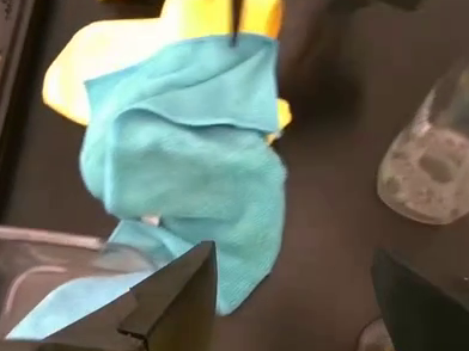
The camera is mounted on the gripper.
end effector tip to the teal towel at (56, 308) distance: 0.166 meters
